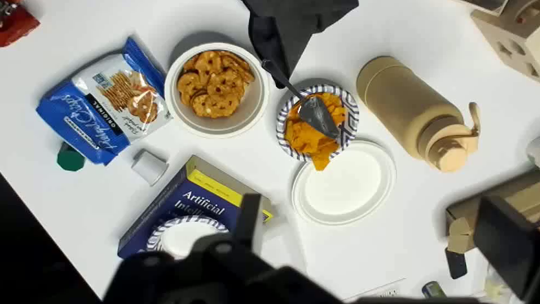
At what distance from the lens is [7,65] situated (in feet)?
1.956

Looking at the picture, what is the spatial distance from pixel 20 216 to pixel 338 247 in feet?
4.148

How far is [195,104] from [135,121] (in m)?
0.096

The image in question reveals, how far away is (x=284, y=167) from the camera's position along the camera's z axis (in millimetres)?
755

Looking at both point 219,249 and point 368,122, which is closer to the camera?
point 219,249

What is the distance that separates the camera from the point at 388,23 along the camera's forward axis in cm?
65.8

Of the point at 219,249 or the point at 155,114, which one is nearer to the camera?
the point at 219,249

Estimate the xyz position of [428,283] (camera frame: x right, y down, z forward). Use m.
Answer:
(0.415, 0.346, 1.028)

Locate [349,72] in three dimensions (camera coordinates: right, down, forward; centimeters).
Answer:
(13.8, -13.7, 69.2)

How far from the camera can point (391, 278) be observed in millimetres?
1000

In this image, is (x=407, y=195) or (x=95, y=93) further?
(x=407, y=195)

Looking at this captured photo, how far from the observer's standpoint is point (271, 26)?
24.17 inches

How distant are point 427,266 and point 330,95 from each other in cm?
59.1

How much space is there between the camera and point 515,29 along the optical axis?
58.7 centimetres

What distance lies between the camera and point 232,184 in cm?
71.2

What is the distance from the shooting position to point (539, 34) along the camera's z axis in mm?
562

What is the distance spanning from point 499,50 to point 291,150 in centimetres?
40.2
